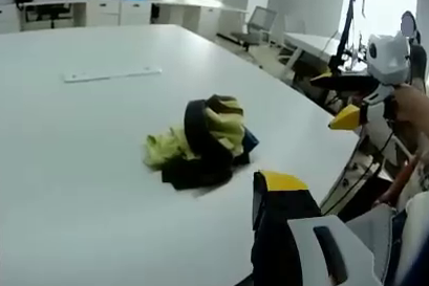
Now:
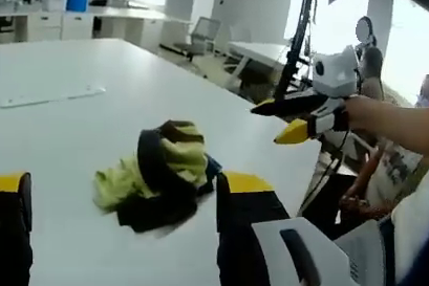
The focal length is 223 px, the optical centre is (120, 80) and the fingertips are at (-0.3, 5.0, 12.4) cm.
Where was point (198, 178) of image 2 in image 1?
[235, 147]
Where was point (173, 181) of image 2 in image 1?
[214, 148]
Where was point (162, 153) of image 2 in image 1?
[205, 122]
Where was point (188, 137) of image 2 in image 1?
[229, 109]
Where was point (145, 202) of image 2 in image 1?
[187, 164]
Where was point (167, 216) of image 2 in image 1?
[205, 177]
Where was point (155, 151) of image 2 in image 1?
[200, 120]
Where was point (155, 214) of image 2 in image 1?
[195, 175]
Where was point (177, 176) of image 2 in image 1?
[218, 143]
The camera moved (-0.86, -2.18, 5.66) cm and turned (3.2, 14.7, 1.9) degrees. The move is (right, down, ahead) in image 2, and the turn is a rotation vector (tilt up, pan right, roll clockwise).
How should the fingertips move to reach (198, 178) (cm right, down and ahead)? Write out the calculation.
Same point in image 1: (235, 147)
Lens distortion: too large to triangulate
Depth ~ 29.4 cm
Right of the camera ~ 11.7 cm
Down from the camera ~ 14.6 cm
Offset = (right, down, depth) - fingertips = (11.7, 14.6, 29.4) - (-0.3, 5.0, 12.4) = (12.0, 9.6, 17.0) cm
Would the fingertips close on that exact spot? no
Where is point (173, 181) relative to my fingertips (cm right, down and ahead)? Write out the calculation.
Same point in image 1: (214, 148)
Lens distortion: too large to triangulate
Depth ~ 27.8 cm
Right of the camera ~ 7.3 cm
Down from the camera ~ 13.9 cm
Offset = (right, down, depth) - fingertips = (7.3, 13.9, 27.8) - (-0.3, 5.0, 12.4) = (7.6, 8.9, 15.4) cm
Would the fingertips close on that exact spot? no
